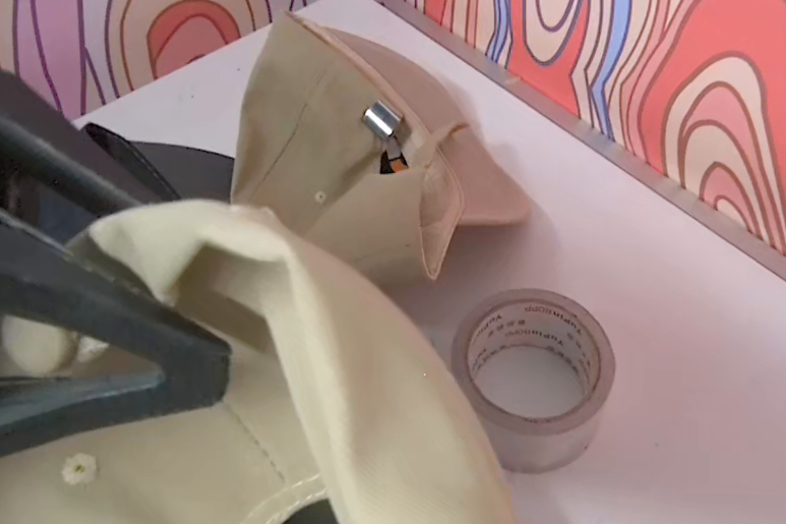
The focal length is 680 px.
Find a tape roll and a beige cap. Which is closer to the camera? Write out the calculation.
Tape roll: at (530, 315), depth ~ 44.9 cm
Beige cap: at (373, 218), depth ~ 40.5 cm
Comparison: 40.5 < 44.9
Closer: beige cap
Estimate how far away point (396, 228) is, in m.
0.394
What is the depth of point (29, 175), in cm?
16.3
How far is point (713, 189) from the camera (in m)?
0.566
